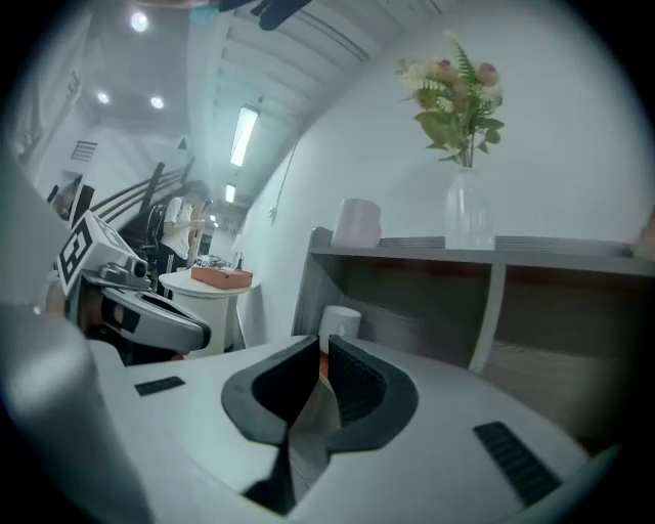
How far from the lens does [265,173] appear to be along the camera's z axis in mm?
2743

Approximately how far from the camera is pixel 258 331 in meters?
1.077

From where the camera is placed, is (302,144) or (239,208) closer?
(302,144)

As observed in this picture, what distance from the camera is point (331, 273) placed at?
376 mm

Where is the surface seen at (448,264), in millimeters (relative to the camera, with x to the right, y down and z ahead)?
(131, 3, 141)

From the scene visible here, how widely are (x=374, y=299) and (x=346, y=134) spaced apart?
0.733 meters

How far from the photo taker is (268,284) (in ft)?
3.404

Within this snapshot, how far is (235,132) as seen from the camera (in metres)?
1.393

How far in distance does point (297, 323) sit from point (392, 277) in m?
0.231

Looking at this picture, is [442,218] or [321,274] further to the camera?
[321,274]

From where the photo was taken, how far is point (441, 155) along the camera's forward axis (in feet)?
0.830

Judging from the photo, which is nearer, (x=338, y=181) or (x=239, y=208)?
(x=338, y=181)

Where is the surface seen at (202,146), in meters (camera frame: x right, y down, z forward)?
(-2.319, -2.138, 2.008)

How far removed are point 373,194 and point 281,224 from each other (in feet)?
2.612

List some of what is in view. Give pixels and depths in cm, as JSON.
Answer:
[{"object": "cup", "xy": [338, 322], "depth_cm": 29.1}]

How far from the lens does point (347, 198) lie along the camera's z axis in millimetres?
501

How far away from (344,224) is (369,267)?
13.4cm

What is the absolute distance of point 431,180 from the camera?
0.272 metres
